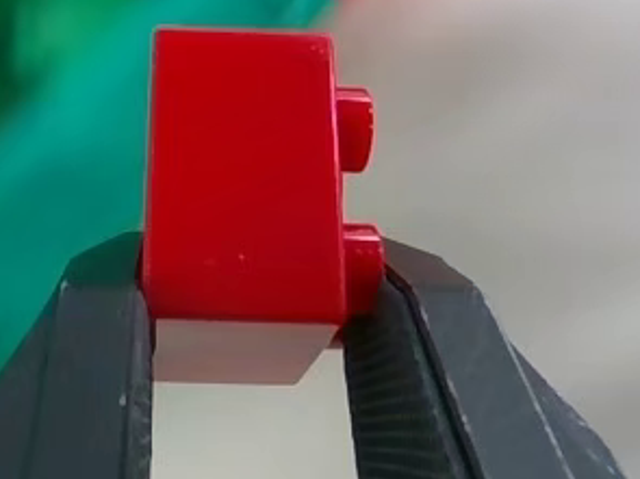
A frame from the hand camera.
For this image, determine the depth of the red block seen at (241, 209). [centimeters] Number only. 8.4
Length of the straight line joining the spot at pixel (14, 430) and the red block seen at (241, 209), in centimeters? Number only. 3.1
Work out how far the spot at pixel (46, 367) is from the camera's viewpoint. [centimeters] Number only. 6.7
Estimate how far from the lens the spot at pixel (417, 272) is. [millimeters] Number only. 86
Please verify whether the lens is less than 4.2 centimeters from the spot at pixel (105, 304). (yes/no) no
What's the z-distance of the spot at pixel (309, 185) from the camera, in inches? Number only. 3.4
